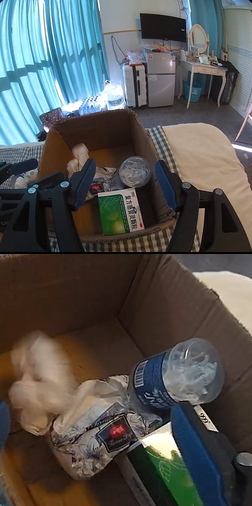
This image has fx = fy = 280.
1. Depth to the floral tissue pack at <95, 429>, please. Measure in centimetres. Format: JSON
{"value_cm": 23.9}
2. does the blue label at <152, 386> sit further than 10 centimetres away from the lens
Format: JSON
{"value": true}
3. How far does the blurred white cloth wad at <39, 380> lie from the point of view of this shot, in centimetres? Format: JSON
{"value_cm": 24.8}
4. If I drew a straight line from the floral tissue pack at <95, 429> to the green medicine box at <167, 478>, how long would it be, in centimetres? Format: JSON
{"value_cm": 7.5}
5. How far does the camera sit from point <208, 482>, in centimetres? Format: JSON
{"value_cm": 8.1}
